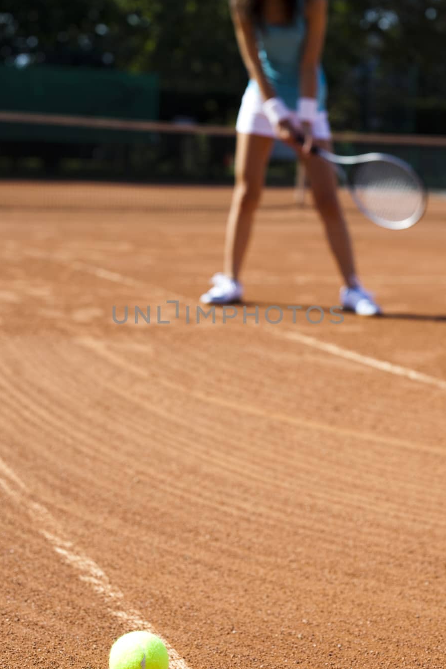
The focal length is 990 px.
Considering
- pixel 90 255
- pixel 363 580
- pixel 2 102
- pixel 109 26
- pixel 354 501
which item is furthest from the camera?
pixel 109 26

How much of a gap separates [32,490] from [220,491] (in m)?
0.55

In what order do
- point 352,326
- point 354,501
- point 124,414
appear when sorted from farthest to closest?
point 352,326 > point 124,414 > point 354,501

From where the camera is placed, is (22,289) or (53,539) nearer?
(53,539)

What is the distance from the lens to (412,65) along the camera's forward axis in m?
36.9

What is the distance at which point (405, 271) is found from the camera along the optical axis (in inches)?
304

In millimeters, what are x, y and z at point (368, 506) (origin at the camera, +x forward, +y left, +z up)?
(2819, -413, -487)

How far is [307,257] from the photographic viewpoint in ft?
28.3

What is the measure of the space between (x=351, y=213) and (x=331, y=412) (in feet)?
38.6

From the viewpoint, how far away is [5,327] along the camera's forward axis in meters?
5.08

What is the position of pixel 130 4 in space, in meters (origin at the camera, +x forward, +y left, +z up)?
(30.27, 2.83, 10.16)

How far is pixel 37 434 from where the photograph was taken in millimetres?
3380

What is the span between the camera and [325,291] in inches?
258

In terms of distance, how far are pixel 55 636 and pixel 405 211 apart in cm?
402

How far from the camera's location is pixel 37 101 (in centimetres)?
2212

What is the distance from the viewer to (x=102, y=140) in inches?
877

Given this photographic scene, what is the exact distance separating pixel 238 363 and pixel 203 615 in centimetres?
227

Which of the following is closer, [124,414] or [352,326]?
[124,414]

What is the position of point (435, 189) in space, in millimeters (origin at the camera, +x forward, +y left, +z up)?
(21405, -4599, 3149)

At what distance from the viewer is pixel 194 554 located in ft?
8.23

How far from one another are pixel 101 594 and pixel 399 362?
2518 millimetres

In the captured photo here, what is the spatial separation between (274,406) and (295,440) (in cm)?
40

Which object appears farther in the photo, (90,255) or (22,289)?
(90,255)
